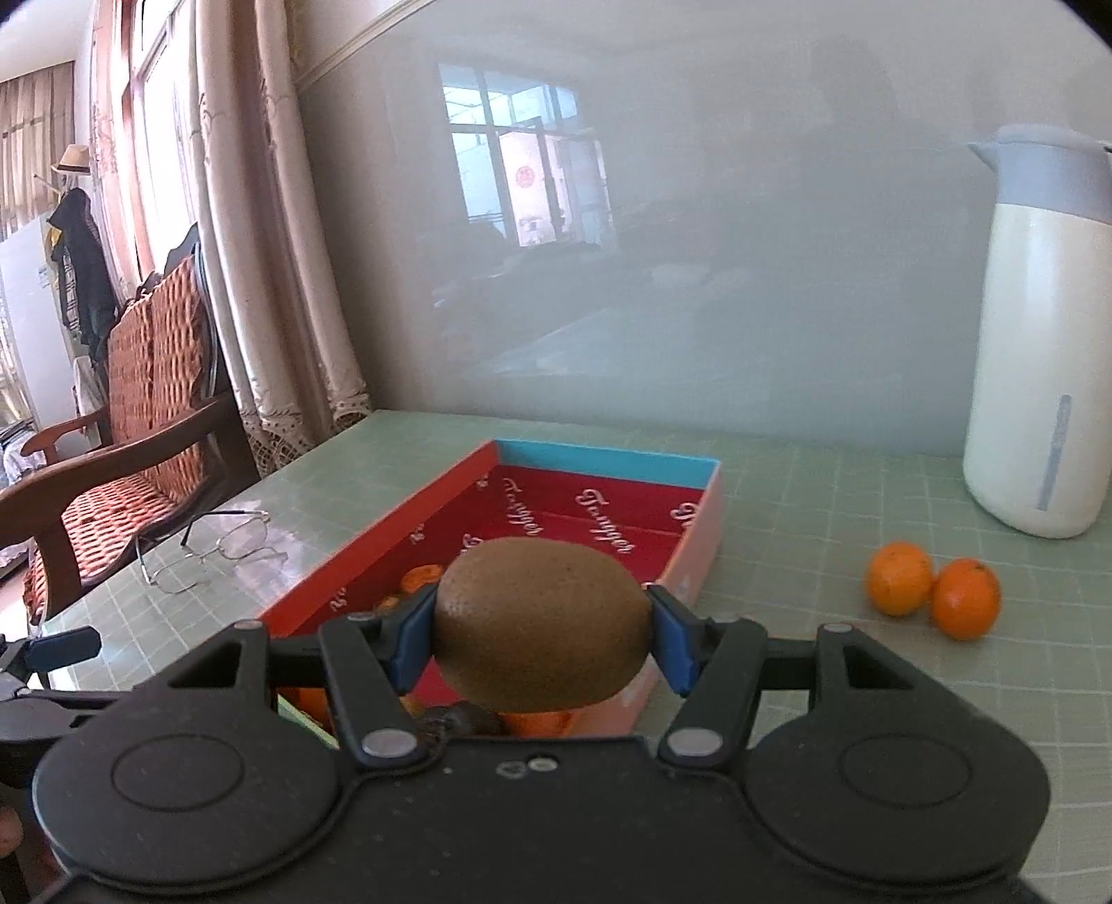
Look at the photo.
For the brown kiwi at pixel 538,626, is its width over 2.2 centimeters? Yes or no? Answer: yes
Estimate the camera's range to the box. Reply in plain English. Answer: The range from the camera to the box is 33.3 centimeters.
